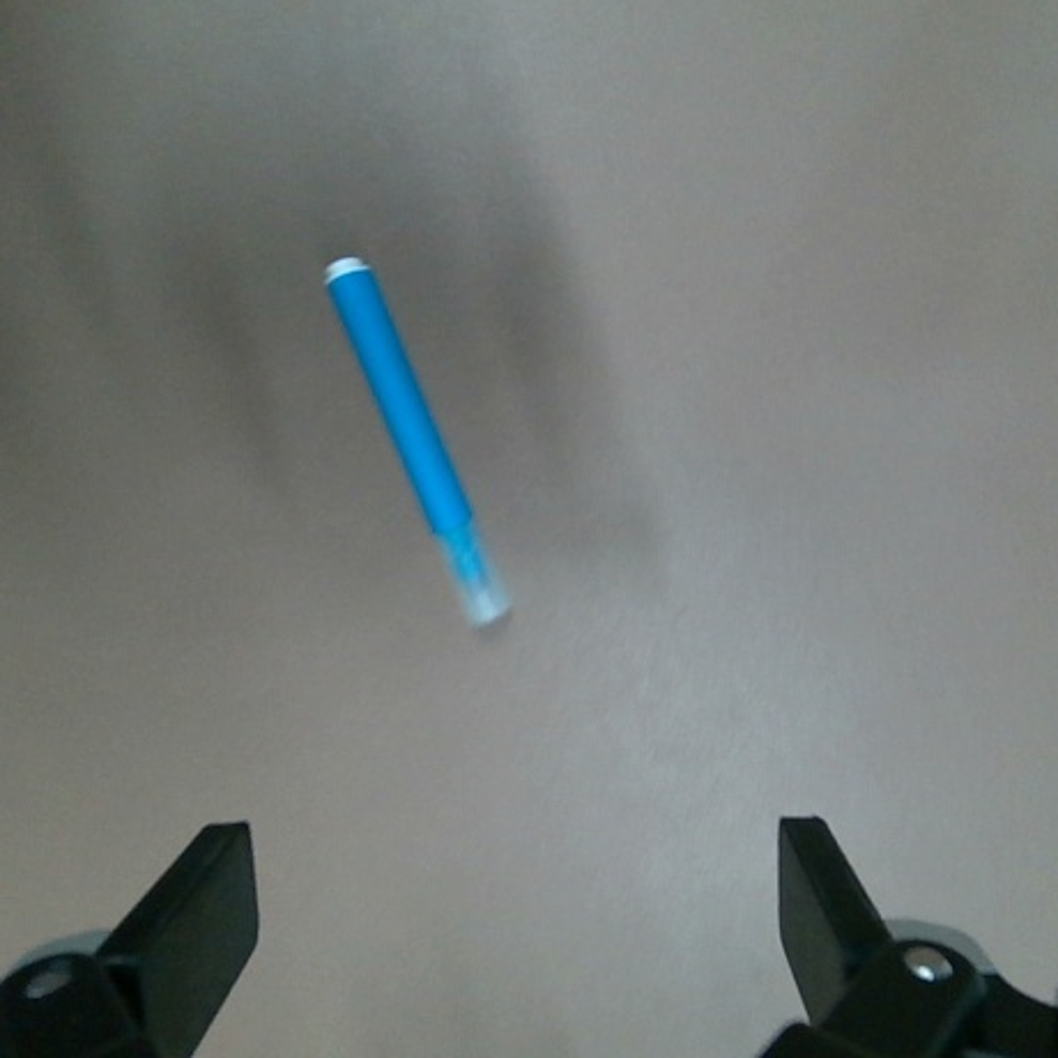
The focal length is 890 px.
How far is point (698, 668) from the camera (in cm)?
32.3
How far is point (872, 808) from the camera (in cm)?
33.1
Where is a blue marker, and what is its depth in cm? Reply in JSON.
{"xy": [410, 426], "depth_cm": 30.3}
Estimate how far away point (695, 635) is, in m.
0.322
